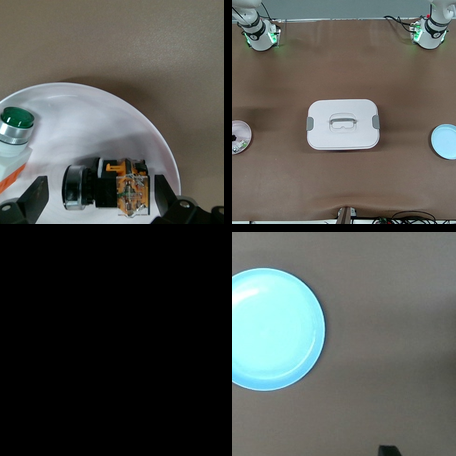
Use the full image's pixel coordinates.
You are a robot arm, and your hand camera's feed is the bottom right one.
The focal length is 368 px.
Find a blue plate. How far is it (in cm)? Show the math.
Position in the image: (264, 329)
Endpoints: (263, 268), (263, 390)
Size in the image = 390 - 268 = 122 px
True size ~ 18.5 cm
Depth = focal length * true size / size in the image = 368 * 18.5 / 122 = 55.8 cm
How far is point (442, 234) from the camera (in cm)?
55.4
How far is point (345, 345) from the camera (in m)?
0.568
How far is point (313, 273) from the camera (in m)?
0.562
